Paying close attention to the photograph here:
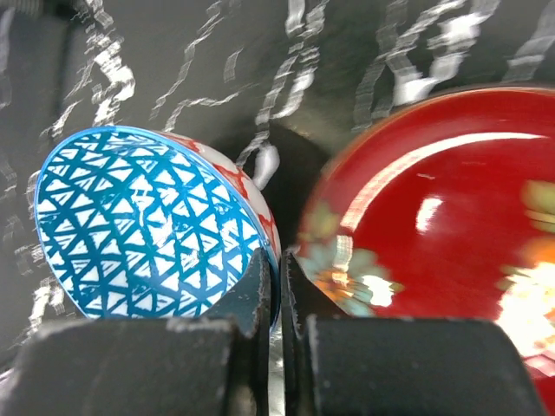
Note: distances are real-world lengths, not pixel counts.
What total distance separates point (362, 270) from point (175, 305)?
9.5 cm

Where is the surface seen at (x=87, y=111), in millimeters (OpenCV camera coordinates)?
(-122, -63, 212)

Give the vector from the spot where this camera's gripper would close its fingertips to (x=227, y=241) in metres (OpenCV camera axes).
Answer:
(-0.024, -0.005, 0.015)

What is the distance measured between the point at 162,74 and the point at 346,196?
0.124 meters

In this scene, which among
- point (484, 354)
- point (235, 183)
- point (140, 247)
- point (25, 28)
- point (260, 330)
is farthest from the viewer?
point (25, 28)

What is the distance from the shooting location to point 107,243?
0.547ft

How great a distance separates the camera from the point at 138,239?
6.75 inches

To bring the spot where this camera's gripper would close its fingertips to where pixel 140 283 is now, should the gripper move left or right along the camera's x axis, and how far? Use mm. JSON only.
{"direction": "left", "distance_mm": 68}

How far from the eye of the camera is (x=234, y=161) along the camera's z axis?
0.190 meters

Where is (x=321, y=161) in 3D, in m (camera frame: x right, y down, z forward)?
(0.021, -0.026, 0.175)

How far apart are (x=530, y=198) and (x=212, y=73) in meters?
0.163

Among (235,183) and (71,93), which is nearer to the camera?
(235,183)

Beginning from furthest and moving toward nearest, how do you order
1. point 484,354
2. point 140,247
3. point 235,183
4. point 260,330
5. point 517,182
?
point 140,247 > point 517,182 > point 235,183 > point 260,330 > point 484,354

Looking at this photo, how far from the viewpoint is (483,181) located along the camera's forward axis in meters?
0.148

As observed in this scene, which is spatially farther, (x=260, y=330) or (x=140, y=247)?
(x=140, y=247)

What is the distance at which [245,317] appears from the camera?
0.076 metres

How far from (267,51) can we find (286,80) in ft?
0.057

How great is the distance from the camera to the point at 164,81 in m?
0.191

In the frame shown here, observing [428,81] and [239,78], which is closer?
[428,81]

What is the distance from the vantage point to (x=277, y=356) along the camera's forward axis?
21.0 cm

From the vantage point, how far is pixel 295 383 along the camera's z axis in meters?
0.058

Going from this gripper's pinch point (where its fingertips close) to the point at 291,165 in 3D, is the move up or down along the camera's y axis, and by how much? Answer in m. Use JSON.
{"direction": "up", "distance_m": 0.044}

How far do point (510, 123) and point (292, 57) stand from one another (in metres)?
0.101

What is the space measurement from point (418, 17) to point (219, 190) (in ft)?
0.386

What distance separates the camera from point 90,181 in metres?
0.153

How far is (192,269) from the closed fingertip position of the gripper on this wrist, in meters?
0.049

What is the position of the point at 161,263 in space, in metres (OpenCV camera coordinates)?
(-0.061, 0.027, 0.172)
